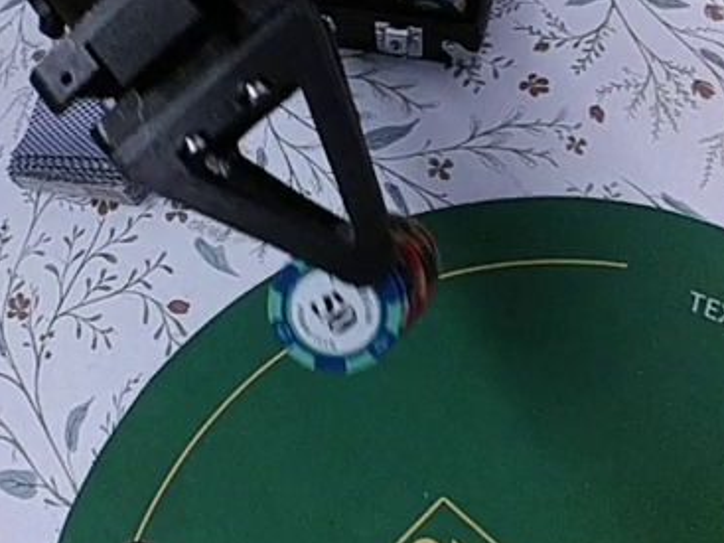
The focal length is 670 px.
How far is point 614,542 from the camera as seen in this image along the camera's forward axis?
260mm

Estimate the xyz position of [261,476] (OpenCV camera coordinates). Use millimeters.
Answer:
(-46, 90, 287)

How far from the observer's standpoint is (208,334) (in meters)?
0.317

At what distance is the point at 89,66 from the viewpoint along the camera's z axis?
149 millimetres

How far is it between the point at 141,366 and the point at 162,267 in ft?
0.171

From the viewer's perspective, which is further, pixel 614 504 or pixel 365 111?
pixel 365 111

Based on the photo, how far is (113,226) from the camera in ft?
1.142

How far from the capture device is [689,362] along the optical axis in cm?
28.8

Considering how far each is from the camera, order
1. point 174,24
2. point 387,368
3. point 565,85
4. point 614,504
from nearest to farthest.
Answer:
point 174,24 < point 614,504 < point 387,368 < point 565,85

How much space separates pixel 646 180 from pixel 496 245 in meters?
0.092

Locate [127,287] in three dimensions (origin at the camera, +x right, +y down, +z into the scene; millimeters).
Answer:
(-121, 9, 333)

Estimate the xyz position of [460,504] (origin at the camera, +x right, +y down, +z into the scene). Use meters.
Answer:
(0.040, 0.100, 0.274)

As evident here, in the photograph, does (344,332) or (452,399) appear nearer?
(344,332)

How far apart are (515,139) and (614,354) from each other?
12.7cm

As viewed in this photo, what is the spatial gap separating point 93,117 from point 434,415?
241 mm

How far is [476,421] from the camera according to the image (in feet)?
0.946

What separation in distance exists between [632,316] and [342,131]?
0.629ft

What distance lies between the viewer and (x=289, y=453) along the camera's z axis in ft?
0.951

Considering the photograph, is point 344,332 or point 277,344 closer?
point 344,332

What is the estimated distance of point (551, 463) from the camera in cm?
27.7

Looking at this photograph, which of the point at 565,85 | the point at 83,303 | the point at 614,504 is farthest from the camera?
the point at 565,85

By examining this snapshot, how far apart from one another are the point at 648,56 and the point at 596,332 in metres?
0.184

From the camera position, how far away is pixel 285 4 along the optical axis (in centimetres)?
15.6
